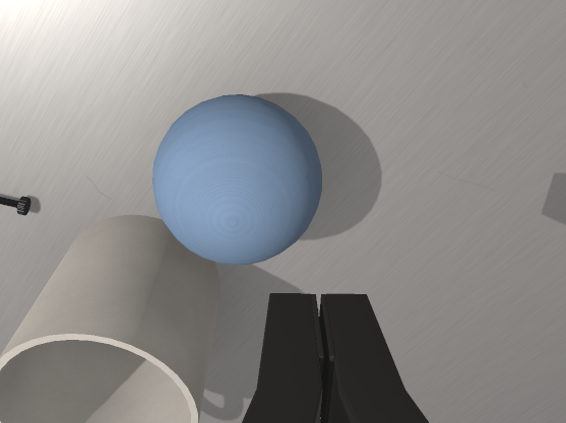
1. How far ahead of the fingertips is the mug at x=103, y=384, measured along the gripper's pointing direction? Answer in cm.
The mug at x=103, y=384: 13.2cm.
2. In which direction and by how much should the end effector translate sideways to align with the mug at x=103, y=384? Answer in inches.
Roughly 3.9in left for the mug at x=103, y=384.
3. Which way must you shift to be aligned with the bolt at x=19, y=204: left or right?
It's left for the bolt at x=19, y=204.
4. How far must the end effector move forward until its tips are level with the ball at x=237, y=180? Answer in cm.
Roughly 10.4cm.
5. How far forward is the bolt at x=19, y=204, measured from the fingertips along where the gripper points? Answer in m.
About 0.168m along the axis.
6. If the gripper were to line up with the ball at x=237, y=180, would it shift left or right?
It's left for the ball at x=237, y=180.
